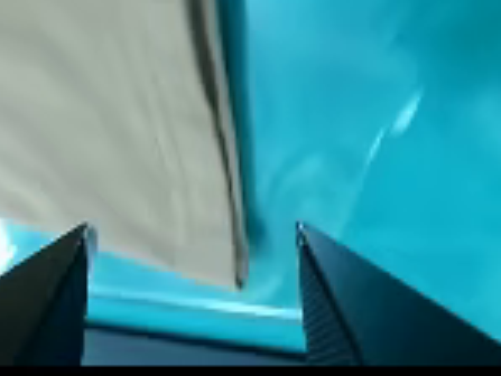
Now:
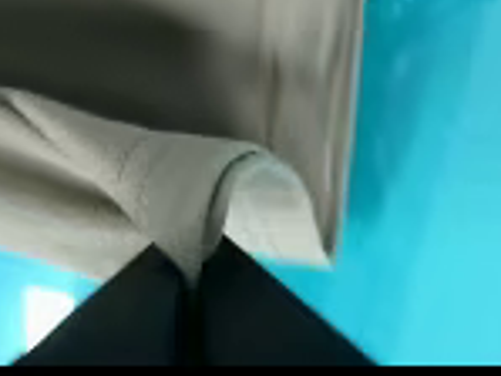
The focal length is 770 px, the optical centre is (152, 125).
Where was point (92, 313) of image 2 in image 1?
on the gripper
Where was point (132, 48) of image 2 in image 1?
out of view
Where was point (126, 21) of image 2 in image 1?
out of view
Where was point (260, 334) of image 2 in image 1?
on the gripper
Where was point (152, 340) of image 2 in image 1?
on the gripper
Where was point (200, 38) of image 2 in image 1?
out of view
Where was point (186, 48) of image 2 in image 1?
out of view
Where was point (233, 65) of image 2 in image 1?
out of view
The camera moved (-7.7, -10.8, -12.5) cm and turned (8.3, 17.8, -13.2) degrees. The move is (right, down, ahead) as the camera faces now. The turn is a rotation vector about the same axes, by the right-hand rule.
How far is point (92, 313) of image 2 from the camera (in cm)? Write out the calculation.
Match in image 1: it moves with the camera, so can't triangulate
Estimated depth ≈ 12.2 cm
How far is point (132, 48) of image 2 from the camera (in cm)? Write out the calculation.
Match in image 1: out of view, so can't triangulate
Estimated depth ≈ 23.5 cm
